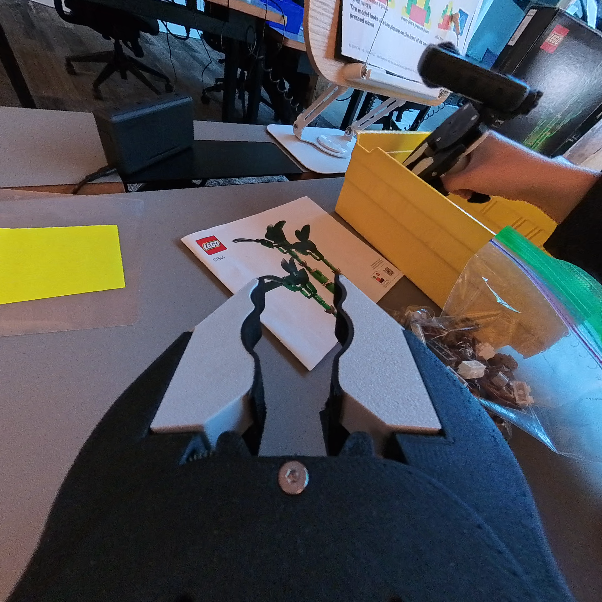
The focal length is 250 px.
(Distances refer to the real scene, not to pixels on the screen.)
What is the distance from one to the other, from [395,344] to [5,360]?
223mm

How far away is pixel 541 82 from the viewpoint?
1.323 feet

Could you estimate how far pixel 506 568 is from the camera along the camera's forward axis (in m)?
0.04

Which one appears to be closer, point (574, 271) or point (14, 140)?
point (574, 271)

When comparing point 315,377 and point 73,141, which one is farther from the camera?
point 73,141

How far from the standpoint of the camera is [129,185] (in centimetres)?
28.5

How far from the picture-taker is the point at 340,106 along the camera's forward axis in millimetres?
3173

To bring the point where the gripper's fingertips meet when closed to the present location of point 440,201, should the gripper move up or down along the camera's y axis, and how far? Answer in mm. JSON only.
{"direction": "up", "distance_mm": 86}

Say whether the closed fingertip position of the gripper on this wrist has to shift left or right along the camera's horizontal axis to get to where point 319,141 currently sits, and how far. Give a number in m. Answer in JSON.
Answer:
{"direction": "right", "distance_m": 0.036}

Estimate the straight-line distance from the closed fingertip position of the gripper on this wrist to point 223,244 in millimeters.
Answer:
142

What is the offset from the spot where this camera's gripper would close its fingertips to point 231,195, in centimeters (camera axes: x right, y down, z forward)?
(-8.7, -11.9, 16.7)

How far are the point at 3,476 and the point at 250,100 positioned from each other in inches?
87.98

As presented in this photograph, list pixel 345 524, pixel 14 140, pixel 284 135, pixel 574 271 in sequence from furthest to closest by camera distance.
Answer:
1. pixel 284 135
2. pixel 14 140
3. pixel 574 271
4. pixel 345 524

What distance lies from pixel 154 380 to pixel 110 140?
29.5 centimetres

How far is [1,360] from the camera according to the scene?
153 millimetres

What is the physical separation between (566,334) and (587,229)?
0.20 m

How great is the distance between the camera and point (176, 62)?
102.32 inches

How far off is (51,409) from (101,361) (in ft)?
0.11

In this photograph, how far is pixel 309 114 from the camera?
429 millimetres

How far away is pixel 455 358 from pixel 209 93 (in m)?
3.04

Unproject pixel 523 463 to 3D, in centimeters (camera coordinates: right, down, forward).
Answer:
(18.9, 13.8, 21.4)

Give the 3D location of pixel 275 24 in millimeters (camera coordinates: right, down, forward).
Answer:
(-136, -1470, 1343)

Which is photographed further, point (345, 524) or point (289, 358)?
point (289, 358)

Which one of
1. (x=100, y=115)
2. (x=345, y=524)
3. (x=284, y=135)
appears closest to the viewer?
(x=345, y=524)

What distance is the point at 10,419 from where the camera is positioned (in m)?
0.14

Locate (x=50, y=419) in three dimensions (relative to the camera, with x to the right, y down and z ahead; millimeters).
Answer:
(-142, 67, 144)

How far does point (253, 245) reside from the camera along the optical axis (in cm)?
27.3
